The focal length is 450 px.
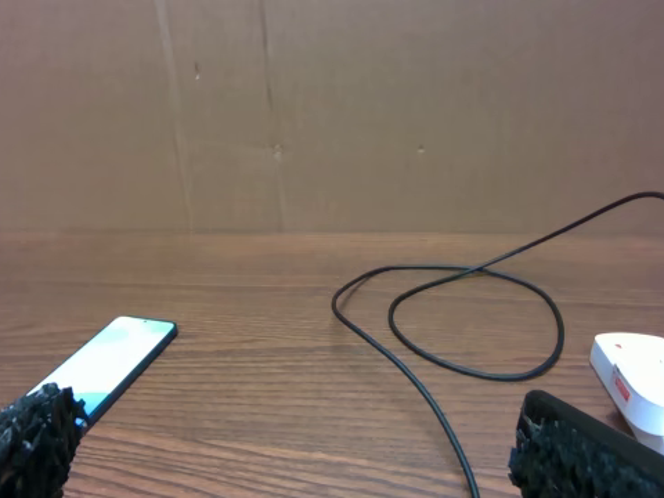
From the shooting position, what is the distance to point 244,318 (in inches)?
18.04

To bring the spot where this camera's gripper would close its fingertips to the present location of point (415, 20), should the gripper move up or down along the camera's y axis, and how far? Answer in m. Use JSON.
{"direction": "up", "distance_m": 0.302}

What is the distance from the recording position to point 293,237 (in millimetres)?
641

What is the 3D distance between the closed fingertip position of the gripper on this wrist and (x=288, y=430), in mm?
252

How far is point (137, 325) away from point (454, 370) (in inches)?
11.97

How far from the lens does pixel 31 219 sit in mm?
719

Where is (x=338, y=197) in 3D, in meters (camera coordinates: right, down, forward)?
(0.008, -0.073, 0.631)

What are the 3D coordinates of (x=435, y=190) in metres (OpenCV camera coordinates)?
(0.136, -0.079, 0.609)

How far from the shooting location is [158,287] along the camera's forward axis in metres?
0.53

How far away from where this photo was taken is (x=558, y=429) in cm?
8.5

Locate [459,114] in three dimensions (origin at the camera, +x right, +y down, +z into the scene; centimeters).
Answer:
(15.7, -16.7, 56.5)

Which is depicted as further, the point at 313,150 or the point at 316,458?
the point at 313,150

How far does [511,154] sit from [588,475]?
553 millimetres

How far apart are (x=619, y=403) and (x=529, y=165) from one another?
0.34 metres

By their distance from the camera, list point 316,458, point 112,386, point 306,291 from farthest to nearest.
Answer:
1. point 306,291
2. point 112,386
3. point 316,458

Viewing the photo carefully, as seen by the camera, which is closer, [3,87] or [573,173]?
[573,173]

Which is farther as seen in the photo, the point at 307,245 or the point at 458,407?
the point at 307,245

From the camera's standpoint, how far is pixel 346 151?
0.60 metres

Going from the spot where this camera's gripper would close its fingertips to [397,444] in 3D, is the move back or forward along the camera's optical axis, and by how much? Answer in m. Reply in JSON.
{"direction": "forward", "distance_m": 0.218}

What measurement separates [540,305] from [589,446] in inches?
16.37

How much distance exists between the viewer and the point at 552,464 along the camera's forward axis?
8.7cm

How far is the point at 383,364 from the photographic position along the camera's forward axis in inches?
15.23

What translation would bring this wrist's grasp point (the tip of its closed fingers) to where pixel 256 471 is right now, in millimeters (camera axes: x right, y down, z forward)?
(-44, 114, 202)

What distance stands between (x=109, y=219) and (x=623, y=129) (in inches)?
28.38

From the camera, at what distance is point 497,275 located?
20.23 inches

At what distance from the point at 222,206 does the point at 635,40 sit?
0.54 meters

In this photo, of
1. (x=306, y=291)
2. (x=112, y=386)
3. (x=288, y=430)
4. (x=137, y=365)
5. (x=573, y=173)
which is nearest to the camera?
(x=288, y=430)
